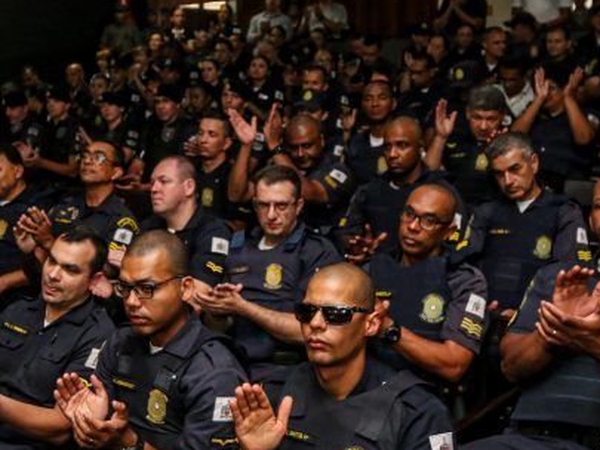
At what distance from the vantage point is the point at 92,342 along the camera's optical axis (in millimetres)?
2625

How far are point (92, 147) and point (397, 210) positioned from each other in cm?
157

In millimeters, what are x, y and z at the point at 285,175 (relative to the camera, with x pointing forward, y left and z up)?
(3272, 62, 202)

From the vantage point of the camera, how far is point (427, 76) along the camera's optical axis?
6.29 meters

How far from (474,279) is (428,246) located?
19 centimetres

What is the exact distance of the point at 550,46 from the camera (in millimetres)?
6090

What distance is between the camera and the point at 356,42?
7.39 meters

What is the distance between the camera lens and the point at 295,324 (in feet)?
9.60

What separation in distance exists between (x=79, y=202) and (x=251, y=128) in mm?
1009

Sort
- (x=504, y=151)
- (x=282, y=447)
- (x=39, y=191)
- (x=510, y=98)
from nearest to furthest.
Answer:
(x=282, y=447)
(x=504, y=151)
(x=39, y=191)
(x=510, y=98)

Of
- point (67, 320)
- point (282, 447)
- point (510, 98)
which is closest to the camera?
point (282, 447)

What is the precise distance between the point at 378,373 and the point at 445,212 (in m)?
1.01

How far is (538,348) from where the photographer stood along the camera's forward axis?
2.41m

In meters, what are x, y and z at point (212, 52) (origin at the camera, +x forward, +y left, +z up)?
(8.75, 0.96, 1.90)

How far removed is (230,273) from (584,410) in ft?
4.86

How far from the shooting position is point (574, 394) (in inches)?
96.3

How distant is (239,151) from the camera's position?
473 cm

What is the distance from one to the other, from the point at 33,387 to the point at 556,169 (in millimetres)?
3447

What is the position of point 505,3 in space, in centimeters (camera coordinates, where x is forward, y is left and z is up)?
(1046, -261, 283)

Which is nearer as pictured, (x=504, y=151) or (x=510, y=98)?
(x=504, y=151)

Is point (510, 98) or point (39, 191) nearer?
point (39, 191)

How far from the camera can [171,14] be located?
427 inches

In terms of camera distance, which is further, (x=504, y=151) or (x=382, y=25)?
(x=382, y=25)
